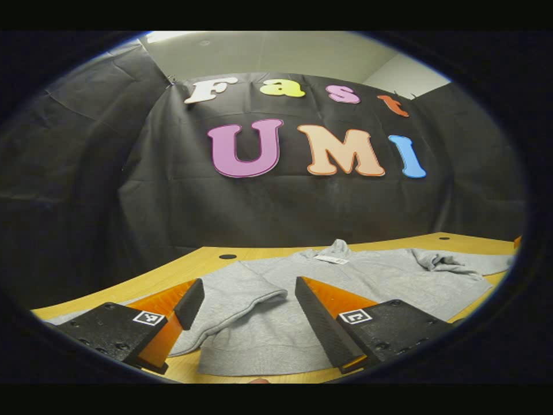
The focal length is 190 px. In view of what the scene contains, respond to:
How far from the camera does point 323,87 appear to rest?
0.729 meters

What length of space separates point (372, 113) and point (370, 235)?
663 mm

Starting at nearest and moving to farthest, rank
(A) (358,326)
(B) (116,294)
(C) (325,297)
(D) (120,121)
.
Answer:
(A) (358,326)
(C) (325,297)
(B) (116,294)
(D) (120,121)

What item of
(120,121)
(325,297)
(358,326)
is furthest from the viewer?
(120,121)

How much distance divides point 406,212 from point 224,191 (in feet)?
2.467

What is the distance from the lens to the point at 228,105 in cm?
66.5

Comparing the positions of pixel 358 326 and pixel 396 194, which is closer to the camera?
pixel 358 326

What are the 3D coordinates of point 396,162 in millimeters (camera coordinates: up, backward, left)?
(225, -681, -545)

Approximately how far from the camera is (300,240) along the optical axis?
0.653 m

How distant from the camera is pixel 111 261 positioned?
1.611 feet

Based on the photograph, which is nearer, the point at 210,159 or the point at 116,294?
the point at 116,294

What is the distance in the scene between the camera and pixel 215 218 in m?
0.629

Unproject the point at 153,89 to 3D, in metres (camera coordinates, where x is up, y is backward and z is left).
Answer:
(0.714, -0.598, 0.598)

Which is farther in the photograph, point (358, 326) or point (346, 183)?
point (346, 183)

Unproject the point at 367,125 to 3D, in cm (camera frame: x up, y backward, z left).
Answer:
(43.1, -71.6, -44.5)

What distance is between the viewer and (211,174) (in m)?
0.630

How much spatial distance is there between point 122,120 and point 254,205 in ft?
2.364

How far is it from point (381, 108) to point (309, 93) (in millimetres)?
401

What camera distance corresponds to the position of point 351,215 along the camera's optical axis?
683mm

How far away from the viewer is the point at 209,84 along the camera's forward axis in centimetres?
68.1

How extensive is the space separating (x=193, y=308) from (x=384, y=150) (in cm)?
89.6

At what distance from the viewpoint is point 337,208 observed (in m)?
0.676

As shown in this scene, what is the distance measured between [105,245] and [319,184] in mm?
890
